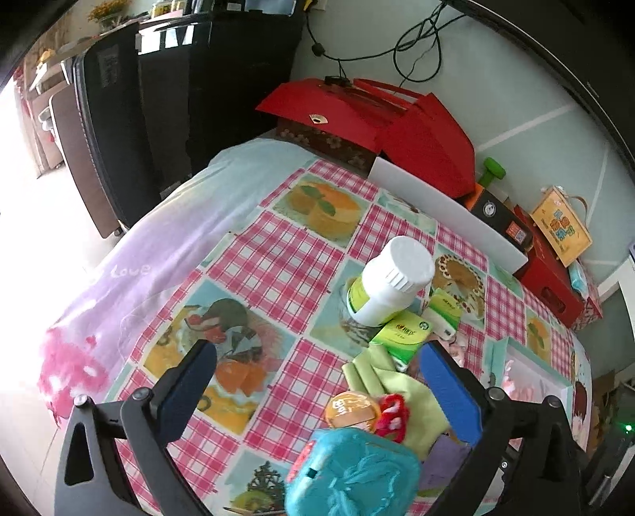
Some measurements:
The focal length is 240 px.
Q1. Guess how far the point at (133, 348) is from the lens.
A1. 18.1 centimetres

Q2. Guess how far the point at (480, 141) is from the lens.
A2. 50.7 centimetres

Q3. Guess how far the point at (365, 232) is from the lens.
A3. 33.7 centimetres

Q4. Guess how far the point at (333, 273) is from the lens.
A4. 29.0 centimetres

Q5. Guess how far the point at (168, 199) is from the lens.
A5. 28.8 centimetres

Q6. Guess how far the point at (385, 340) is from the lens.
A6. 23.3 centimetres

